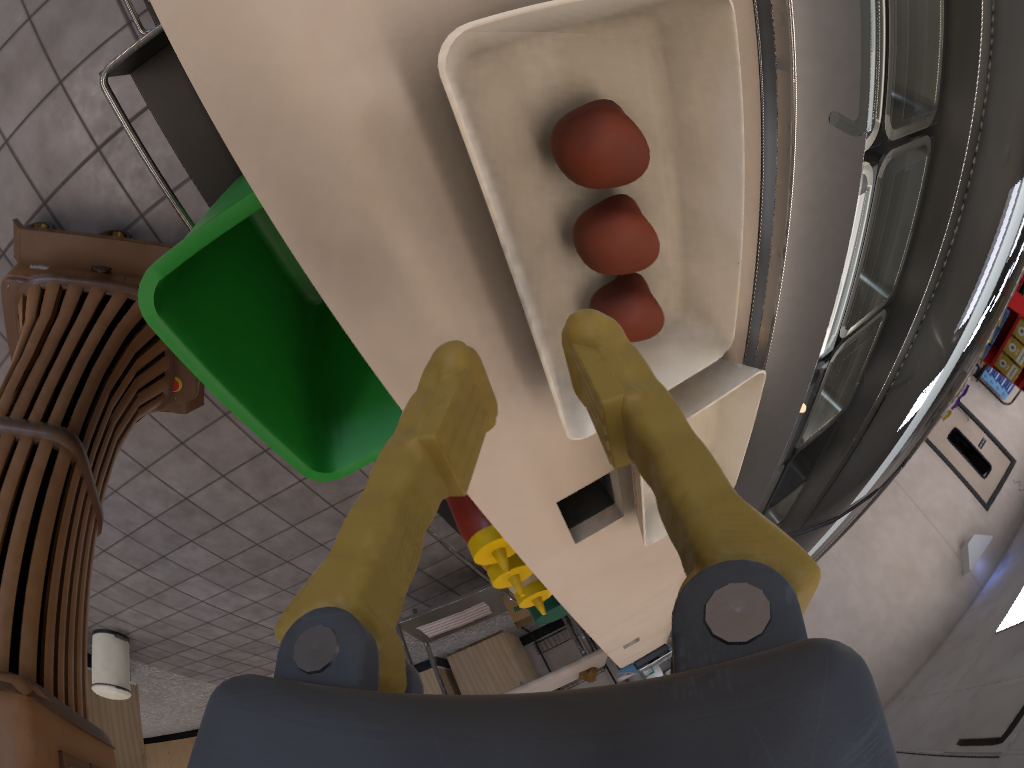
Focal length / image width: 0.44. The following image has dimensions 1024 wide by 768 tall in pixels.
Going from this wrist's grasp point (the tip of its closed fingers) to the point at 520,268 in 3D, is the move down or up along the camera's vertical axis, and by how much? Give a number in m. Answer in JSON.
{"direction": "up", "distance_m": 0.042}

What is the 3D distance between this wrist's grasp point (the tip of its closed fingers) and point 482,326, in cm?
7.3

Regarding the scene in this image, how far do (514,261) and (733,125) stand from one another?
0.10 meters

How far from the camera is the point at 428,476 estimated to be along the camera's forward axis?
0.344 feet

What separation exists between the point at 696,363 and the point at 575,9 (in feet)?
0.61

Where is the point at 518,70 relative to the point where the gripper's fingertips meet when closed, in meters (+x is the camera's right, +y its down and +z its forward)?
(-0.003, -0.106, -0.004)

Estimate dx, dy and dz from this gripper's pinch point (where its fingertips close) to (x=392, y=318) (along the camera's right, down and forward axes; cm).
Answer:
(-5.5, -2.2, 4.5)

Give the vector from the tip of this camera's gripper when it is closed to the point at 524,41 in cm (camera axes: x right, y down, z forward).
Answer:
(-0.1, -11.2, -1.4)

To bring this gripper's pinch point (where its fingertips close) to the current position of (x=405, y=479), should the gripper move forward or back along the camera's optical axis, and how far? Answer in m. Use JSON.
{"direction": "back", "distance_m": 0.039}

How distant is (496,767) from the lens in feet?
0.10

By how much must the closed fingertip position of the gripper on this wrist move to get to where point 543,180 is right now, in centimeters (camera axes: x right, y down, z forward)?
(0.8, -7.6, 3.0)

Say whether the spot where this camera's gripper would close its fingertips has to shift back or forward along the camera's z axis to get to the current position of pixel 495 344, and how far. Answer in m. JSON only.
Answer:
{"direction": "forward", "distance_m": 0.077}

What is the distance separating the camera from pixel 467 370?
12.5 centimetres

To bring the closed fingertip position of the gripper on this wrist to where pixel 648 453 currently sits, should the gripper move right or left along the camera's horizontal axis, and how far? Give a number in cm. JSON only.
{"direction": "right", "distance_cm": 2.2}

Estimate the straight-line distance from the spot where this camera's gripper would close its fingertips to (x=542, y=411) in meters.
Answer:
0.13

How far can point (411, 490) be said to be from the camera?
98 mm

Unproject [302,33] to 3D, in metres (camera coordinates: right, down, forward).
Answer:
(-0.065, -0.108, 0.098)

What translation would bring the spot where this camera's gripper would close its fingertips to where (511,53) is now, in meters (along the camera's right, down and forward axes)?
(-0.005, -0.109, -0.010)

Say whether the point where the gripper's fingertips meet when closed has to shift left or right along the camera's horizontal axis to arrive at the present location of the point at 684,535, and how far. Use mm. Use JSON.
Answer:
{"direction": "right", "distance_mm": 24}

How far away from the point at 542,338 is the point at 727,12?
0.16 meters
